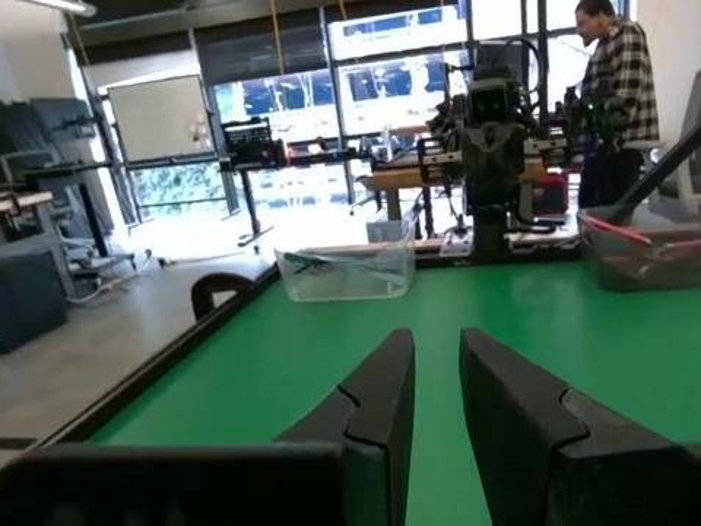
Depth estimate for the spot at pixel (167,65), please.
4.62 metres
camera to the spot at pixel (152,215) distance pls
4.92 metres
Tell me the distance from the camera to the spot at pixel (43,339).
3.29 metres
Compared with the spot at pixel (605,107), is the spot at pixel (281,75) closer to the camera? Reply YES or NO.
NO
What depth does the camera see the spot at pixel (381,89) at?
4.17 metres
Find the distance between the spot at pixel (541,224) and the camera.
0.78 metres
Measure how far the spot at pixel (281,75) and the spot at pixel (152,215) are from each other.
1.90 metres
